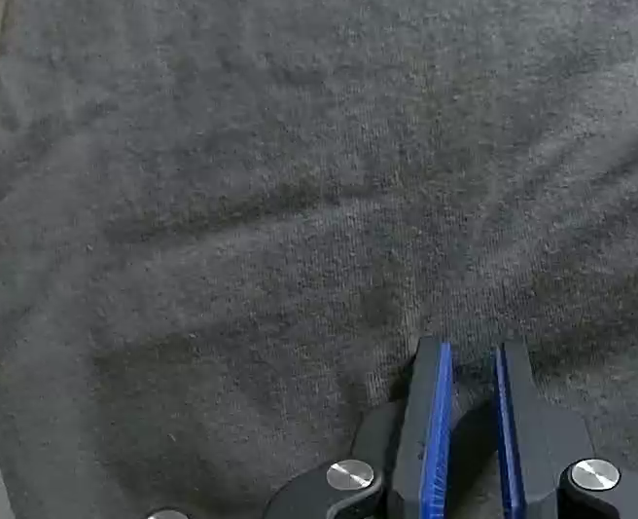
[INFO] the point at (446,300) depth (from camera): 14 centimeters
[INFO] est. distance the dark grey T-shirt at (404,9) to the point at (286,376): 10 centimeters
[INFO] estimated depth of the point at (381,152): 14 centimeters
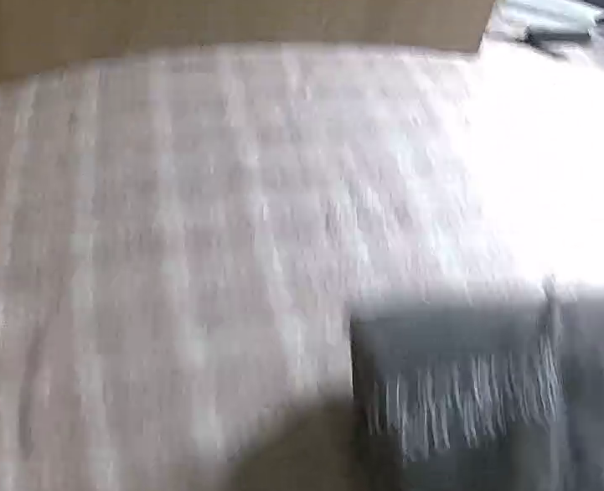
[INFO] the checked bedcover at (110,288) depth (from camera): 22 centimeters
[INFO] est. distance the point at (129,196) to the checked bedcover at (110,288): 5 centimeters
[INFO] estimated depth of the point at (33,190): 25 centimeters
